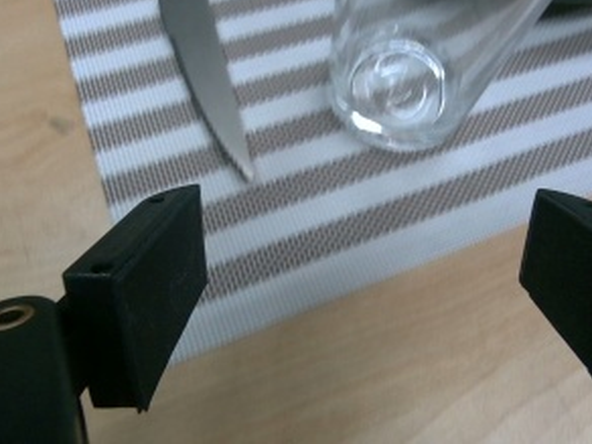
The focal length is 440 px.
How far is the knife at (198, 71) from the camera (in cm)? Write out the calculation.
Real span ~ 1.8 cm
Opposite edges: (183, 76), (226, 64)
Span in pixels = sqrt((226 - 183)**2 + (76 - 64)**2) = 45 px
Distance from the camera = focal length * real span / span in pixels = 440 * 1.8 / 45 = 17.6 cm
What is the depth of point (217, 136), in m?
0.17
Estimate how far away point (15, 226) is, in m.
0.15
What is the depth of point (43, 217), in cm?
15.6
